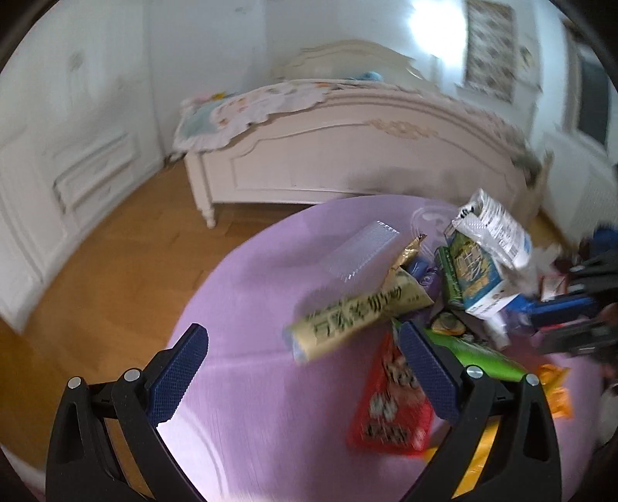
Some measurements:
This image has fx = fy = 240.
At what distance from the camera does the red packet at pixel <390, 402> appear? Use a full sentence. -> In this image, the depth of the red packet at pixel <390, 402> is roughly 12.0cm.
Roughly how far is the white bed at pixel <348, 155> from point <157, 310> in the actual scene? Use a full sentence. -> The segment joining the white bed at pixel <348, 155> and point <157, 310> has a length of 103.6cm.
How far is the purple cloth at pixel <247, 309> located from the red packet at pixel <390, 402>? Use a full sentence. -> Going straight from the purple cloth at pixel <247, 309> to the red packet at pixel <390, 402> covers 14.2cm.
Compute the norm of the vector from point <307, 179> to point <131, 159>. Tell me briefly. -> The real-world distance between point <307, 179> and point <131, 159> is approximately 171.9cm.
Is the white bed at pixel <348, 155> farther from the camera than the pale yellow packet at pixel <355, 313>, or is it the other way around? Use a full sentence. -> Between the white bed at pixel <348, 155> and the pale yellow packet at pixel <355, 313>, the greater distance from the camera belongs to the white bed.
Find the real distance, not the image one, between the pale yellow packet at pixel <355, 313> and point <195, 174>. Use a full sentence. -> The real-world distance between the pale yellow packet at pixel <355, 313> and point <195, 174> is approximately 111.6cm.
